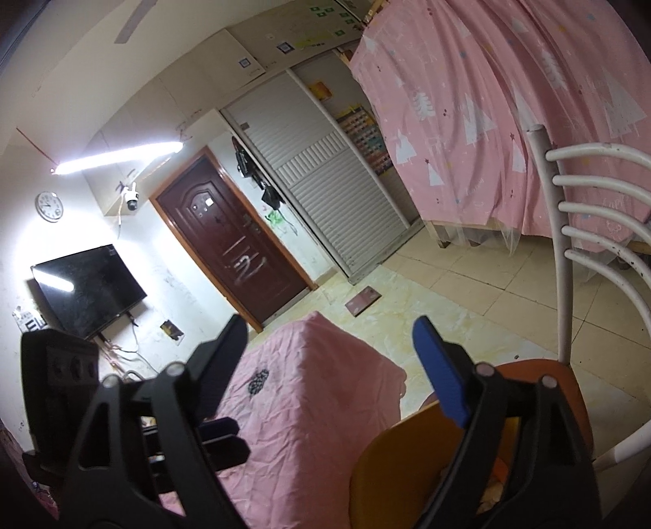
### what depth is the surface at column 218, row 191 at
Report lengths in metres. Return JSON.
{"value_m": 2.529}

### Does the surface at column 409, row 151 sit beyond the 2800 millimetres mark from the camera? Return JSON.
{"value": false}

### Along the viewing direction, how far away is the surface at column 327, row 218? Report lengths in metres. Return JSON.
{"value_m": 2.138}

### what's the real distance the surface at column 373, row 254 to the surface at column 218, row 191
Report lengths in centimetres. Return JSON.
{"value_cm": 180.4}

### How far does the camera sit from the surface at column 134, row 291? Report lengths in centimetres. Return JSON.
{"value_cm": 149.3}

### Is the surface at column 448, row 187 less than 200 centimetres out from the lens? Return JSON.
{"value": true}

